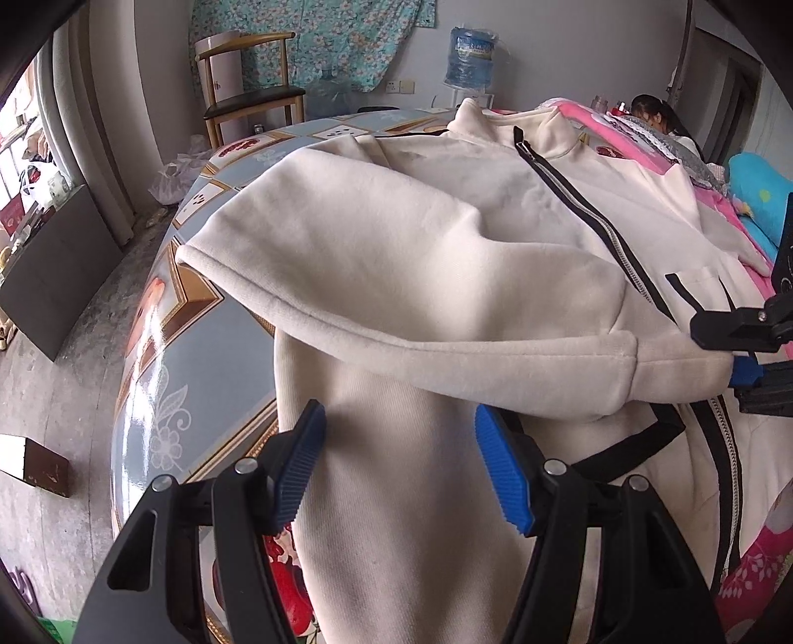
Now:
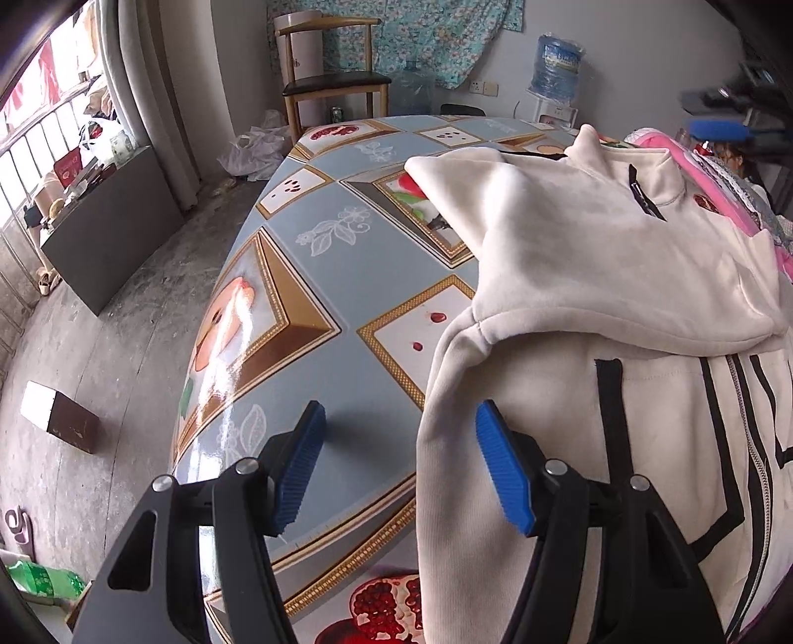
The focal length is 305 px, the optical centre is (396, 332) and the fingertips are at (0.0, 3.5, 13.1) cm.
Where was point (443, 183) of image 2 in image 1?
[312, 173]
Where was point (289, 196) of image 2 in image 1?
[195, 207]
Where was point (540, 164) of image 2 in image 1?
[419, 141]
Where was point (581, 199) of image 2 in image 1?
[455, 163]
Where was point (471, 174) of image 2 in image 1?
[337, 161]
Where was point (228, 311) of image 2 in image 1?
[147, 305]
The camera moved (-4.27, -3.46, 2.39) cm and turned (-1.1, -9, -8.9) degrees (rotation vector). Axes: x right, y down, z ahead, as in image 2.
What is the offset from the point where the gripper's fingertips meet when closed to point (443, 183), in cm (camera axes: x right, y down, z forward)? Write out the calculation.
Match in image 1: (312, 173)
Lens distortion: too large to triangulate
Depth by eye ~ 18.3 cm
Right of the camera ~ 3.1 cm
Down from the camera ~ -9.9 cm
From the fingertips = (right, down, depth) - fingertips = (3.1, -9.9, 18.3) - (0.0, 3.5, 13.1) = (3.1, -13.4, 5.2) cm
Would the fingertips close on that exact spot? no
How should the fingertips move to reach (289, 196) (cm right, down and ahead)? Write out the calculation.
Match in image 1: (195, 207)
Lens distortion: too large to triangulate
Depth by eye ~ 21.8 cm
Right of the camera ~ -8.7 cm
Down from the camera ~ -11.0 cm
From the fingertips = (right, down, depth) - fingertips = (-8.7, -11.0, 21.8) - (0.0, 3.5, 13.1) = (-8.7, -14.5, 8.7) cm
Would the fingertips close on that exact spot? no
